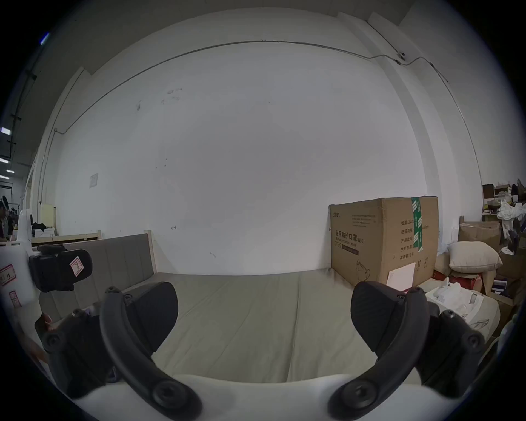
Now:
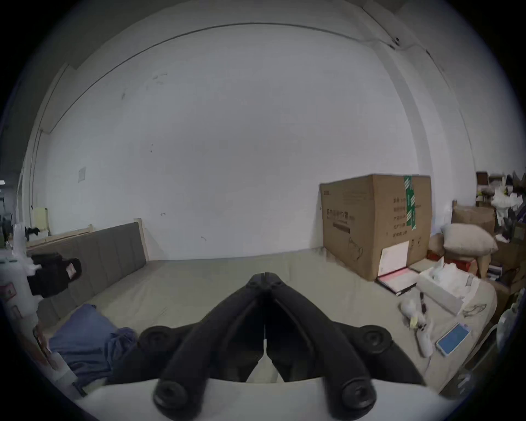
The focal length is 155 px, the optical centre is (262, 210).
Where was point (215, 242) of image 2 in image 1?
[224, 260]
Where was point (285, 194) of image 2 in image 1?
[295, 215]
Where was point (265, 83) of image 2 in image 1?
[277, 104]
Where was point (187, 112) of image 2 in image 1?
[201, 130]
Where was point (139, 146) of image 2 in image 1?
[153, 159]
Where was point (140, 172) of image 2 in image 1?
[152, 185]
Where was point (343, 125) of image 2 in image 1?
[353, 146]
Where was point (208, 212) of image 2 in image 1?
[219, 229]
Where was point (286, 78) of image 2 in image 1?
[298, 99]
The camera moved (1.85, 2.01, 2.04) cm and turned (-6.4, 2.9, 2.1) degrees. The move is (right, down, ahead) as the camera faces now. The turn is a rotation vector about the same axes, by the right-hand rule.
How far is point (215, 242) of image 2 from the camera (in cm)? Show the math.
Match in image 1: (224, 260)
Lens distortion: small
Corrected for the turn = (224, 260) rotated by (6.4, -2.9, -2.1) degrees = (218, 243)
Shift in x = 218 - 215 = 3 px, too small to triangulate
Estimated depth ~ 113.6 cm
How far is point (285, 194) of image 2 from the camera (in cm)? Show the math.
Match in image 1: (295, 215)
Lens distortion: small
Corrected for the turn = (295, 215) rotated by (6.4, -2.9, -2.1) degrees = (287, 197)
Shift in y = 197 - 194 = 3 px, too small to triangulate
Estimated depth ~ 113.3 cm
